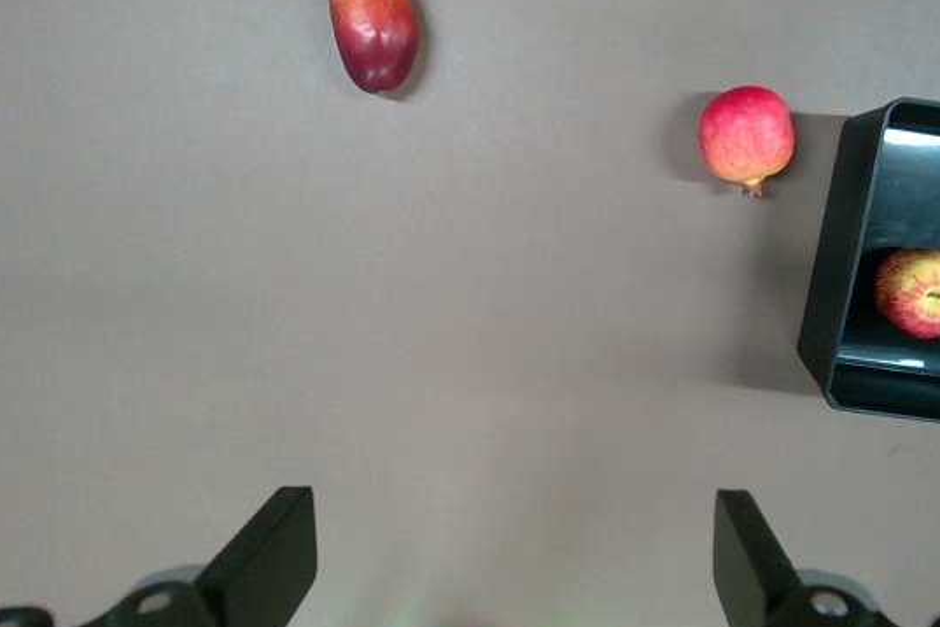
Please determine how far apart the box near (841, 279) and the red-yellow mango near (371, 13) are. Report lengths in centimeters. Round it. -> roughly 42 cm
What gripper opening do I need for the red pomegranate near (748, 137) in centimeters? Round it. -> About 8 cm.
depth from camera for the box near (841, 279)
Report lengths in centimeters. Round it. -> Around 53 cm.
